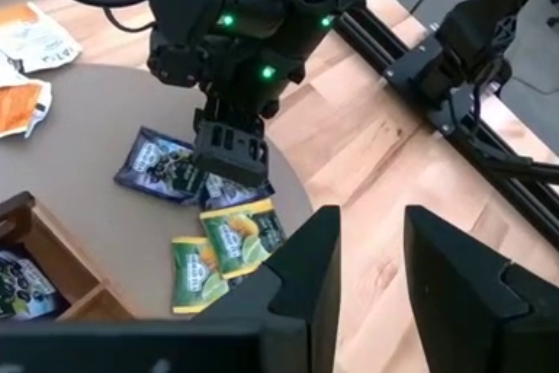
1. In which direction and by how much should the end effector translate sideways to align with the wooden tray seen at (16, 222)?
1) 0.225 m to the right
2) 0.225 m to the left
2) 0.225 m to the left
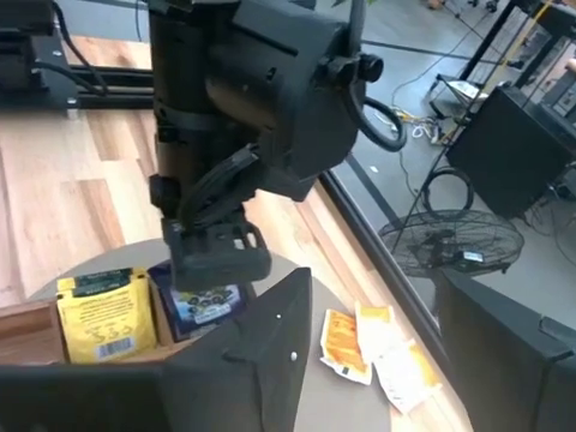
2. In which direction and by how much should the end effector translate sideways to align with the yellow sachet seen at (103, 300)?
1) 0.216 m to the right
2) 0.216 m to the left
2) 0.216 m to the left
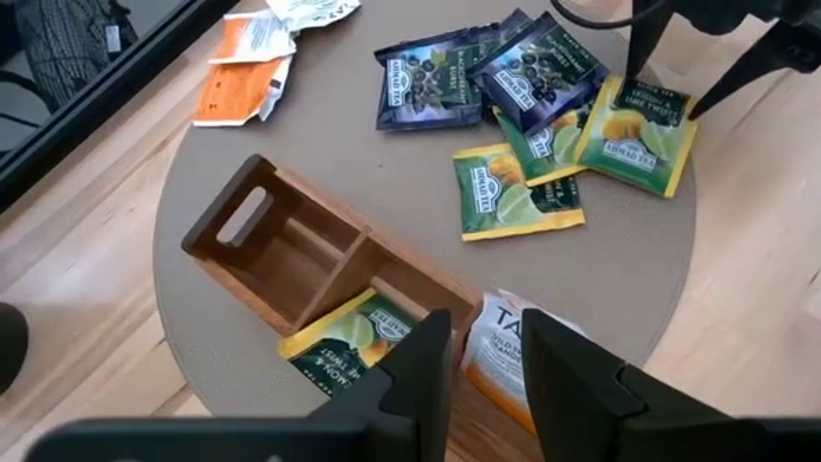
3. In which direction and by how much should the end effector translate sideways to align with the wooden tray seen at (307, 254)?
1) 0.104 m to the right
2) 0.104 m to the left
2) 0.104 m to the left
